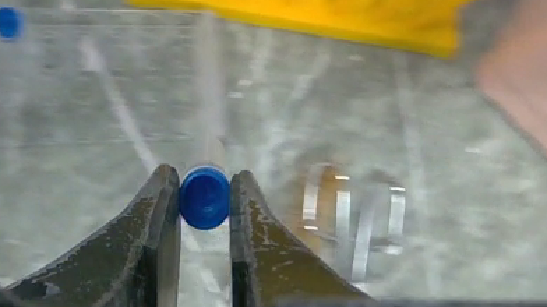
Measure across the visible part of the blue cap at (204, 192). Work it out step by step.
Physical size ~ 1.4 cm
Opposite edges: (204, 166), (204, 229)
Size in pixels = 229 - 166 = 63 px
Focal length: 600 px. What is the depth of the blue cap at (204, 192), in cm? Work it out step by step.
Distance from the camera = focal length * physical size / size in pixels = 600 * 1.4 / 63 = 13.3 cm
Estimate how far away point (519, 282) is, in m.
0.420
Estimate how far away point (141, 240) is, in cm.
9.6
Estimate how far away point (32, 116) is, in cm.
34.8
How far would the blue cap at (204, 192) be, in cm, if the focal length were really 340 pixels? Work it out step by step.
Distance from the camera = focal length * physical size / size in pixels = 340 * 1.4 / 63 = 7.6 cm
